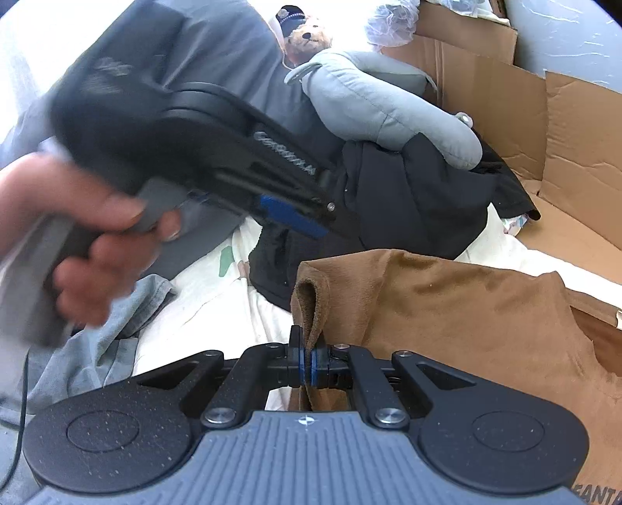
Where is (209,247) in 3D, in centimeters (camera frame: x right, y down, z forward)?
(-15.8, -2.3, 43.7)

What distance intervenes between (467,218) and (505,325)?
0.11 meters

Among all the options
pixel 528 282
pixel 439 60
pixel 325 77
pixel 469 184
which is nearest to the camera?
pixel 528 282

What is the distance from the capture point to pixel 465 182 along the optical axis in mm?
269

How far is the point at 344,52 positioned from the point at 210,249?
39.5 cm

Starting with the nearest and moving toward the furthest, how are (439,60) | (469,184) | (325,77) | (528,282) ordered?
(528,282) < (469,184) < (325,77) < (439,60)

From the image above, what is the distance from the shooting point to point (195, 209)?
39.1cm

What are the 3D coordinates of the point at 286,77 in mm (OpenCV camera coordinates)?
(-31, -248, 331)

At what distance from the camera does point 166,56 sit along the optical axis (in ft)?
0.94

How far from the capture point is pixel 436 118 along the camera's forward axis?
294 mm

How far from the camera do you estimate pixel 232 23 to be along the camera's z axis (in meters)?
0.31

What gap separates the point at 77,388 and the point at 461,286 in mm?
450

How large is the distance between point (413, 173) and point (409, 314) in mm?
144

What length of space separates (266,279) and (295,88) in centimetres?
27.6

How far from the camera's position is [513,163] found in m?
0.41

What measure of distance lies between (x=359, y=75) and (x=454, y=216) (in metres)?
0.21

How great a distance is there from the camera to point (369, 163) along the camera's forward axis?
309 millimetres

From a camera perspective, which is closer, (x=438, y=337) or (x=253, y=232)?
(x=438, y=337)

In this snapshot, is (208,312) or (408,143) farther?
(208,312)

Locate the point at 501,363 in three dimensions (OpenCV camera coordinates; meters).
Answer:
(0.166, 0.087, 0.198)

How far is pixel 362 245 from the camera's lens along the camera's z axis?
0.29 metres

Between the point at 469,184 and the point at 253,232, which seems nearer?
the point at 469,184

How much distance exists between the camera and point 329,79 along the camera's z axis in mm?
314
